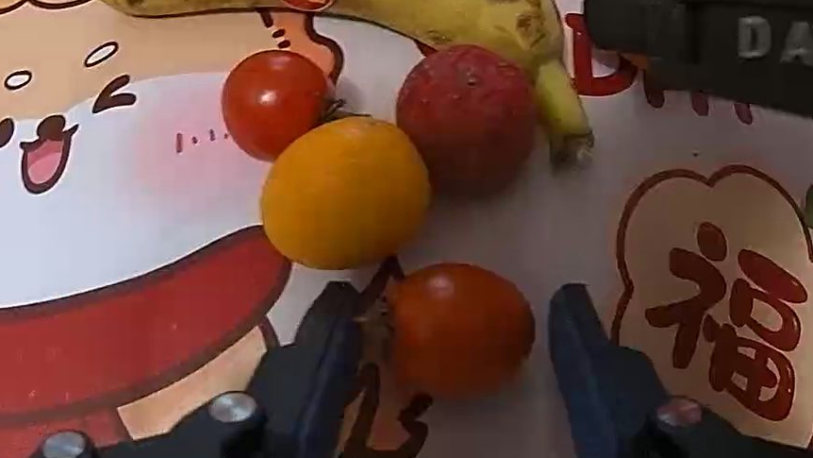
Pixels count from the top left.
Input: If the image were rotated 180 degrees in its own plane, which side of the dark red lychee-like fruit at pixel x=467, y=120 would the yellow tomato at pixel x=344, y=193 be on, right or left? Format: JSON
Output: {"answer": "right"}
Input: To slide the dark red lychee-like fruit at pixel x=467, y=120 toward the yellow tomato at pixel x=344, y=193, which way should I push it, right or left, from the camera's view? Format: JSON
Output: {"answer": "left"}
